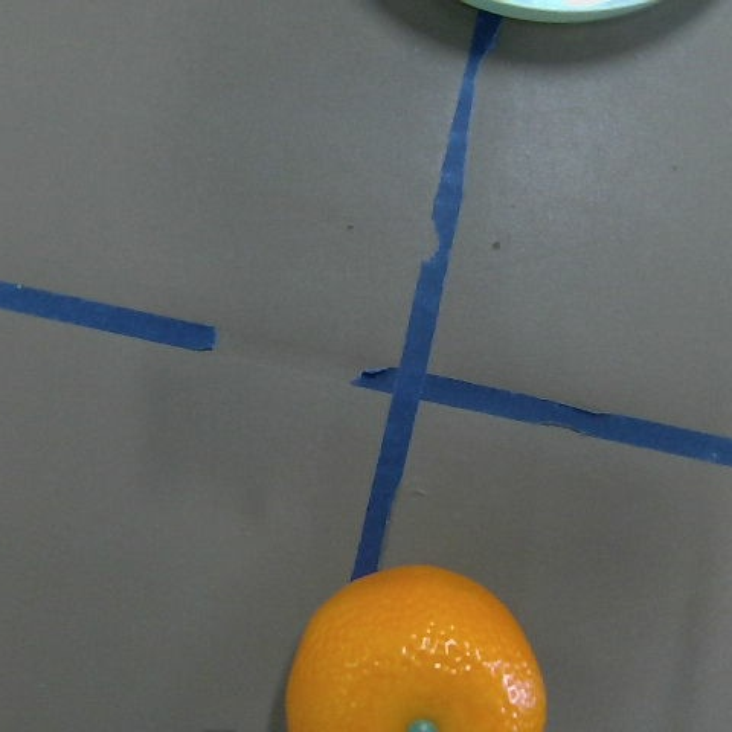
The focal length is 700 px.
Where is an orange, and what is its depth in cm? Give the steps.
Location: (412, 648)
Endpoints: (299, 648), (531, 648)
Size in the image = 531 - 299 = 232 px
Physical size ≈ 6.7 cm
Depth = focal length * physical size / size in the image = 700 * 6.7 / 232 = 20.2 cm
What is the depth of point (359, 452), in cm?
25.0
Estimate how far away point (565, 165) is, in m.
0.264
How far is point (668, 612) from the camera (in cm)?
24.4
